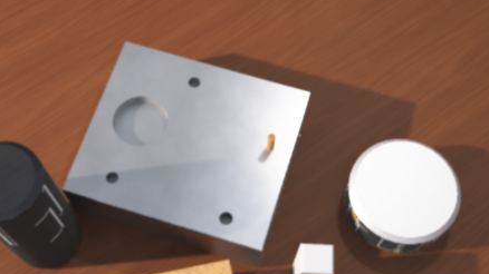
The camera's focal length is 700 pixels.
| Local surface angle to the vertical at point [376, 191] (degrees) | 90 |
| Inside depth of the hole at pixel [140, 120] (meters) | 0.009 |
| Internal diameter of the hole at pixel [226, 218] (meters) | 0.010 |
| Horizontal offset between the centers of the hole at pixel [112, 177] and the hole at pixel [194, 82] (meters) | 0.099 |
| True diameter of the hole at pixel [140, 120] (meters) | 0.042 |
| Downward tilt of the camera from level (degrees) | 66 |
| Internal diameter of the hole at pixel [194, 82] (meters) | 0.009 |
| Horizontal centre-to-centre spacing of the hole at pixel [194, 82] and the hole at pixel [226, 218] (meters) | 0.113 |
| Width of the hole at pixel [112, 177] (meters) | 0.009 |
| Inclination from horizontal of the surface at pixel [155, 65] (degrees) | 0 |
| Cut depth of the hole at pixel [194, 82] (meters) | 0.008 |
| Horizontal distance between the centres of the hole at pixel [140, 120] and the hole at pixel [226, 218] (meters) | 0.101 |
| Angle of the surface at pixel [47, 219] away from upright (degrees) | 0 |
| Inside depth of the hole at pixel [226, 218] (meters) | 0.013 |
